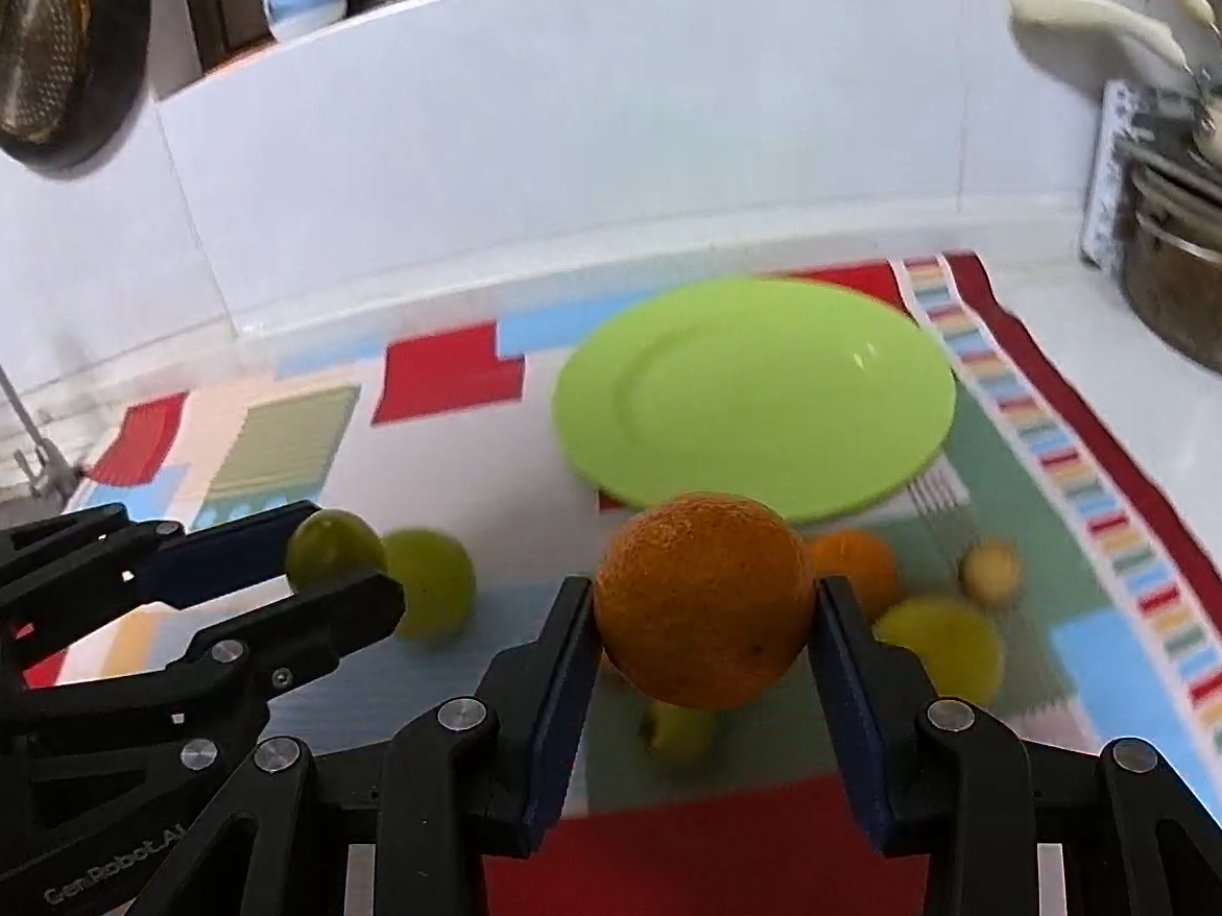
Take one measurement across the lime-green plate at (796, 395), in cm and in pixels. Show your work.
Real span: about 21.8 cm
Opposite edges: (560, 377), (951, 416)
Span in pixels = sqrt((951 - 560)^2 + (416 - 377)^2) = 393 px
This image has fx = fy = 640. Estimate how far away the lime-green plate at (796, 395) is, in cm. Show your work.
Depth = focal length * real span / span in pixels = 640 * 21.8 / 393 = 35.5 cm
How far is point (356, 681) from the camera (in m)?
0.23
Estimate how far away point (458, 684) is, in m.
0.23
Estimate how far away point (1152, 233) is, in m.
0.36
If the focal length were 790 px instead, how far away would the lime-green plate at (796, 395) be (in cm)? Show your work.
Depth = focal length * real span / span in pixels = 790 * 21.8 / 393 = 43.8 cm
